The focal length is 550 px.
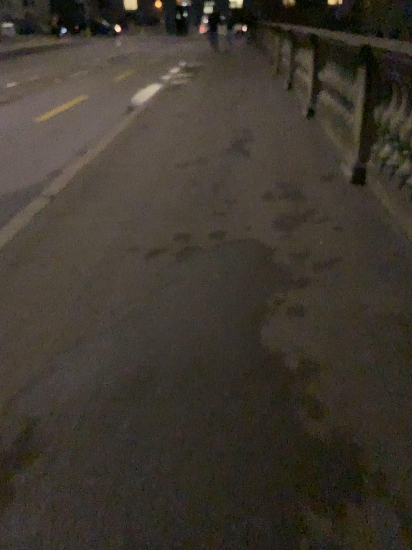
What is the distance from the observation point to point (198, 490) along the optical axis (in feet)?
5.48

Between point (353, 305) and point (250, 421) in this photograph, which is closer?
point (250, 421)

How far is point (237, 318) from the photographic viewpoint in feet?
8.60

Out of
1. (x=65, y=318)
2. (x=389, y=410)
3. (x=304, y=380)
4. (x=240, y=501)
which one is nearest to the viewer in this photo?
(x=240, y=501)

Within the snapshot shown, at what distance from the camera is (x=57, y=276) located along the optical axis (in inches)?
123

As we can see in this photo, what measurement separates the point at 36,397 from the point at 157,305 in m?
0.84

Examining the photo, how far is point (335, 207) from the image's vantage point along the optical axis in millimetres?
4039

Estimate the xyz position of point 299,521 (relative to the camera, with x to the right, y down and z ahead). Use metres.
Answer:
(0.26, 0.68, 1.56)

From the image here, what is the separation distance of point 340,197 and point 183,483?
3.05 metres

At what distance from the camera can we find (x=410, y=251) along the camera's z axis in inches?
127

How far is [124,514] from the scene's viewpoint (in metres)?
1.60

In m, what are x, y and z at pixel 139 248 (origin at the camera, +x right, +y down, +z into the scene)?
(-0.42, -0.17, 3.48)

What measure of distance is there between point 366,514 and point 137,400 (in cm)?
89

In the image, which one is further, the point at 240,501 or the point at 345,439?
the point at 345,439

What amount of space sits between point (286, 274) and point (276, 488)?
1528 mm

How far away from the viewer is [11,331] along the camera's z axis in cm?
257

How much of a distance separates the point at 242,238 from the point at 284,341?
4.18 feet

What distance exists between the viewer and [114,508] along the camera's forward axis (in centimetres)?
162

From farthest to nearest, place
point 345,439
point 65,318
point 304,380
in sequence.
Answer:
point 65,318
point 304,380
point 345,439

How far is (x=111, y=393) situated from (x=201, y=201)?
8.02 ft

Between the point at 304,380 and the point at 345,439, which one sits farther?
the point at 304,380

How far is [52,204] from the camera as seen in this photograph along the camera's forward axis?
444 cm

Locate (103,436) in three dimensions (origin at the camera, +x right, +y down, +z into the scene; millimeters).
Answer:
(-350, 553, 1896)
